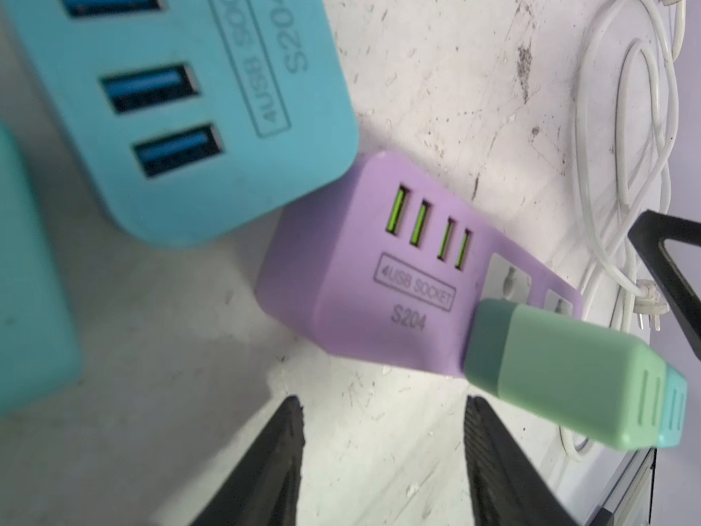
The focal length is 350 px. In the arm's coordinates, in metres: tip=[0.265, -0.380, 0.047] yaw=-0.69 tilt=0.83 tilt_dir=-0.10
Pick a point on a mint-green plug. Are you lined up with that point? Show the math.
Mint-green plug: pixel (564, 375)
Where the gripper would land if lowered straight down: (325, 380)
Error right in the picture ≈ 0.033 m
Error up in the picture ≈ 0.012 m
Picture right, in the arm's axes = (cos(yaw), sin(yaw)) = (cos(-0.69), sin(-0.69)) = (0.771, -0.637)
Picture up, in the arm's axes = (-sin(yaw), cos(yaw)) = (0.637, 0.771)
Move = error right · picture right + error up · picture up = 0.033 · (0.771, -0.637) + 0.012 · (0.637, 0.771) = (0.033, -0.012) m
New position = tip + move = (0.265, -0.380) + (0.033, -0.012) = (0.298, -0.392) m
Distance to move = √(0.033² + (-0.012)²) = 0.035 m
Lined up (within 0.02 m)? 0.035 ≥ 0.02, so no
